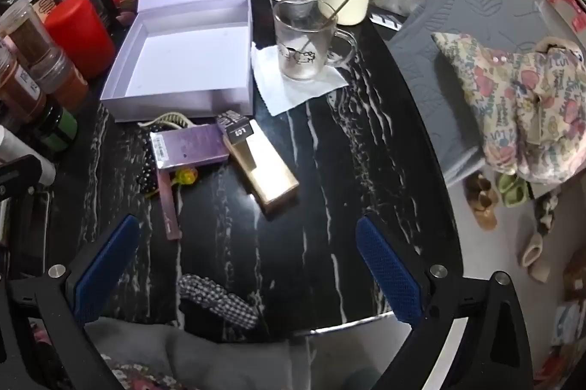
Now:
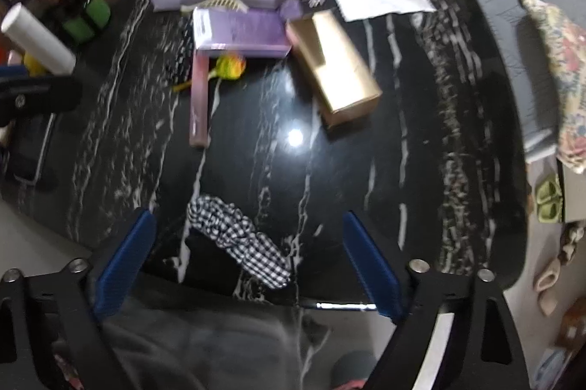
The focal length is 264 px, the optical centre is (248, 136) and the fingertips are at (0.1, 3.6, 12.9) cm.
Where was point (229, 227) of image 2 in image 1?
[208, 293]
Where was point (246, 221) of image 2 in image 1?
[219, 288]
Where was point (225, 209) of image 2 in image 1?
[202, 282]
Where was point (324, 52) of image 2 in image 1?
[254, 159]
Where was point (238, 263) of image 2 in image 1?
[220, 316]
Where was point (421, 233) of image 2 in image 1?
[351, 274]
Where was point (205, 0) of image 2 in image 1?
[156, 117]
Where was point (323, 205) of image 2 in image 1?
[271, 267]
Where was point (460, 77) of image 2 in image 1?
[374, 139]
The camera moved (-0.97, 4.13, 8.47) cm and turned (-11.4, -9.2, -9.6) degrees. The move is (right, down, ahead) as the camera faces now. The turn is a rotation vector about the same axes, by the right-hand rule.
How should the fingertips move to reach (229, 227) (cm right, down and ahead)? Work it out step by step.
Same point in image 1: (208, 293)
Lens distortion: too large to triangulate
Estimated depth ~ 18.2 cm
Right of the camera ~ -1.3 cm
Down from the camera ~ 6.5 cm
Offset = (right, down, depth) - fingertips = (-1.3, 6.5, 18.2) - (0.1, 3.6, 12.9) = (-1.4, 2.9, 5.3) cm
If I closed now, would that point be between the fingertips? no
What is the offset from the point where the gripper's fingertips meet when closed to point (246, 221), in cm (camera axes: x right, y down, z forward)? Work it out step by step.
Same point in image 1: (219, 288)
Lens distortion: too large to triangulate
Estimated depth ~ 18.6 cm
Right of the camera ~ -0.1 cm
Down from the camera ~ 6.2 cm
Offset = (right, down, depth) - fingertips = (-0.1, 6.2, 18.6) - (0.1, 3.6, 12.9) = (-0.2, 2.6, 5.7) cm
If I closed now, would that point be between the fingertips? no
